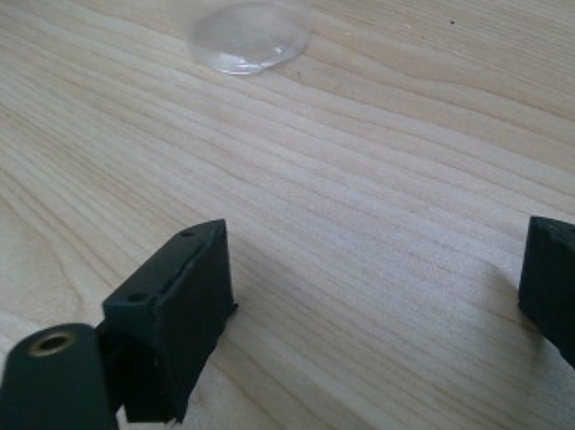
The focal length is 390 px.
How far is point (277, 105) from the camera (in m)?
0.137
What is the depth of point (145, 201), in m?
0.118
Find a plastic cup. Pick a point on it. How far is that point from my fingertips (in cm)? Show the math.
Where the fingertips would meet: pixel (372, 235), depth ≈ 11.2 cm
Plastic cup: pixel (246, 33), depth ≈ 15.4 cm
Ahead = object depth − fingertip depth = 15.4 − 11.2 = 4.2 cm
Right of the fingertips ≈ -4.6 cm
Down from the fingertips ≈ -7.7 cm
Straight-line distance = √(ahead² + right² + down²) = √(4.2² + (-4.6)² + (-7.7)²) = 9.9 cm
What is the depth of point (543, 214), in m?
0.115
